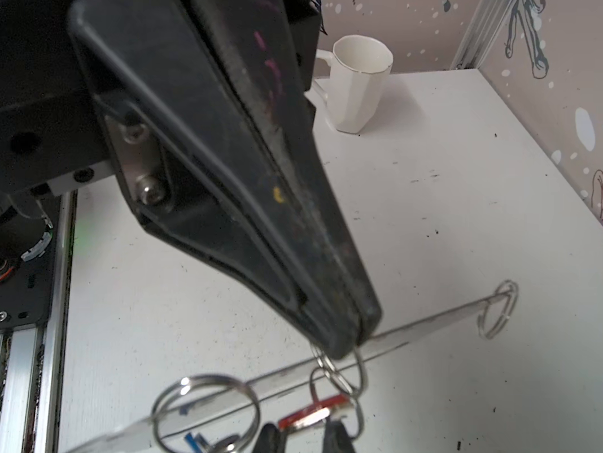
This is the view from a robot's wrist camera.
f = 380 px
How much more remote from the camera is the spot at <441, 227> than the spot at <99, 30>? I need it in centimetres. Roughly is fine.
44 cm

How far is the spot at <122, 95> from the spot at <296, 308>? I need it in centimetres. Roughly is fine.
6 cm

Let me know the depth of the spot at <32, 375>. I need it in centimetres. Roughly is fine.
36 cm

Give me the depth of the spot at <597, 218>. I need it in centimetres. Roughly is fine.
60 cm

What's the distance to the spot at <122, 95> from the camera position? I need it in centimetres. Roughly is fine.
8 cm

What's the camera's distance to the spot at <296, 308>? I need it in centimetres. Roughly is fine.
8 cm

